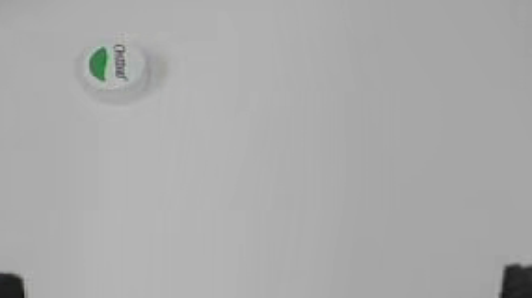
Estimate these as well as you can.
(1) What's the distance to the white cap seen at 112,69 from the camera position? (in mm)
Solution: 430 millimetres
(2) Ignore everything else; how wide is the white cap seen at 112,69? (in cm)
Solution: 3.2 centimetres
